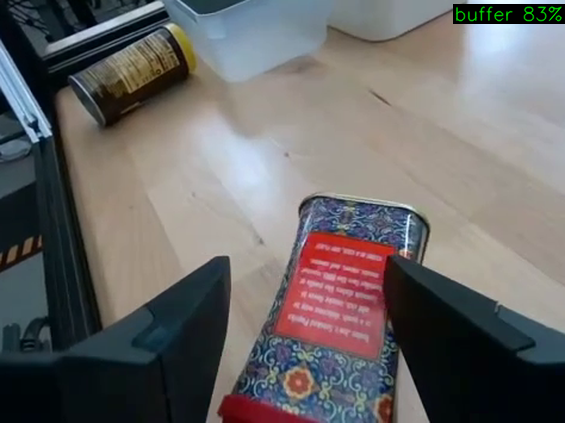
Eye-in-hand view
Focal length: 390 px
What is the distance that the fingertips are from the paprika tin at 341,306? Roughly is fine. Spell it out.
one centimetre
